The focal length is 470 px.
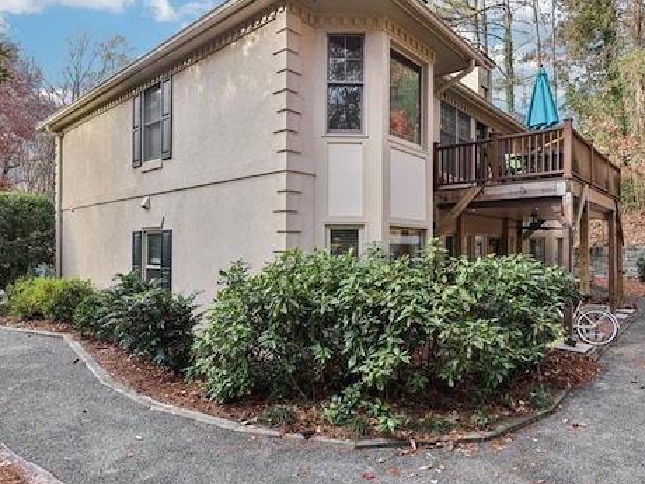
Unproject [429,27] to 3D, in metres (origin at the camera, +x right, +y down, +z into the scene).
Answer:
(1.75, -3.48, 7.36)

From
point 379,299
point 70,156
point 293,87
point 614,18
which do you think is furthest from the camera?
point 614,18

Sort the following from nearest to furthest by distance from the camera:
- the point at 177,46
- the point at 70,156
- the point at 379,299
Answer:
1. the point at 379,299
2. the point at 177,46
3. the point at 70,156

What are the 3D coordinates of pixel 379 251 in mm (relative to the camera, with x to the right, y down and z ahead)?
(678, 112, 5463)

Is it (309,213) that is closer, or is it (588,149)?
(309,213)

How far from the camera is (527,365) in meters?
5.42

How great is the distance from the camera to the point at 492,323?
481 centimetres

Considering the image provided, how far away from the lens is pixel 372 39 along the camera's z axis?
7.07 m

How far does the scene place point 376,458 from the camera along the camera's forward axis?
12.6 feet

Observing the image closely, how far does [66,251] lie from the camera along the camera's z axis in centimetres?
1309

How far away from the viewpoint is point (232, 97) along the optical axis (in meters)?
7.68

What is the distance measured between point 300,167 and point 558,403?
449cm

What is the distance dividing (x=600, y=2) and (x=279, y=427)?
20708mm

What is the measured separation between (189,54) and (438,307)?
6.72 meters

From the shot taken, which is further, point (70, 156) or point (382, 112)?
point (70, 156)

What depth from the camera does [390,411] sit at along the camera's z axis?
4.47m

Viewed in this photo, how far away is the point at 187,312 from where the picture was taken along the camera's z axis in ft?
21.9

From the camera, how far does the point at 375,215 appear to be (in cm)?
713

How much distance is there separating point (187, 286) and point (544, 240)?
12837 mm

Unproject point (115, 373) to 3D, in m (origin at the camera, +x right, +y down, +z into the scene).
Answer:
(-2.65, 1.69, 6.22)

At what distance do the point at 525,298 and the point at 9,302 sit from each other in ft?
37.8

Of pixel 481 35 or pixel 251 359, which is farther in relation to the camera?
pixel 481 35

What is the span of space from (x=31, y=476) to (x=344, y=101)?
19.3ft
